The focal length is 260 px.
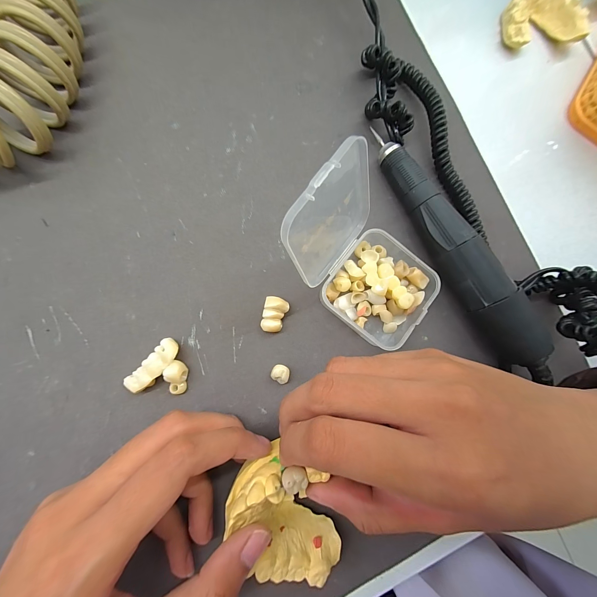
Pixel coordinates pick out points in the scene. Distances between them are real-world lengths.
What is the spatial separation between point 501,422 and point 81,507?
15.3cm

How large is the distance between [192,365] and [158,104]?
161mm

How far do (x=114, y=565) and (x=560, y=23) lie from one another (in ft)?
1.34

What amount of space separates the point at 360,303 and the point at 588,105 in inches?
8.74

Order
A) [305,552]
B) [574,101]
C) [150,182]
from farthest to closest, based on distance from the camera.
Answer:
[574,101] → [150,182] → [305,552]

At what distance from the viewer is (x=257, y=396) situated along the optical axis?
14.7 cm

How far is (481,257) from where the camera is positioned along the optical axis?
0.14 metres

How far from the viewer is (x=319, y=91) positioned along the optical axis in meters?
0.17

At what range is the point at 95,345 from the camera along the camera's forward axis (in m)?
0.14

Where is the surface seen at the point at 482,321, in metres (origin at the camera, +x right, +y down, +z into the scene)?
(0.107, 0.013, 0.150)

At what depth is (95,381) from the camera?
0.14 metres

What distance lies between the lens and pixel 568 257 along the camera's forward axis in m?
0.18

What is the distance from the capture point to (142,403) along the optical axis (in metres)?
0.14

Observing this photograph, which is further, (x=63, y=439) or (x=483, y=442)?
(x=63, y=439)

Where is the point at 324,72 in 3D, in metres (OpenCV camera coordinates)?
(0.018, -0.155, 0.176)

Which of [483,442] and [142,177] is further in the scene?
[142,177]

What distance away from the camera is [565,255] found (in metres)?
0.18

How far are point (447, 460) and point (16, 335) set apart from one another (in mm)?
208

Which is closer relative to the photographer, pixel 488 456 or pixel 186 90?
pixel 488 456

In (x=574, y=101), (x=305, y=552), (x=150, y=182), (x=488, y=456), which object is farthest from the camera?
(x=574, y=101)

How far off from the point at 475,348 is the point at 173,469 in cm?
17.5

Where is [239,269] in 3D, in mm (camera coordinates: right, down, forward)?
(-36, -17, 155)

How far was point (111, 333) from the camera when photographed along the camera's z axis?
0.472 ft
